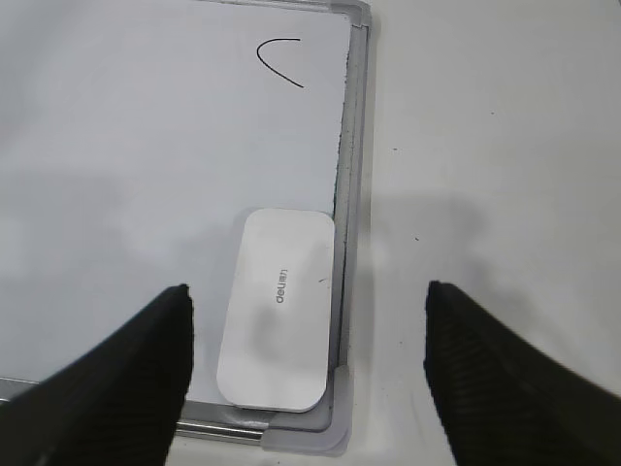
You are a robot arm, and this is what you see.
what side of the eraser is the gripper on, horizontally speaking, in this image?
right
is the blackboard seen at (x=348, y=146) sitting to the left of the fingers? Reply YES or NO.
NO
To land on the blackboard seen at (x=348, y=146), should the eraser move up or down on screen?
up
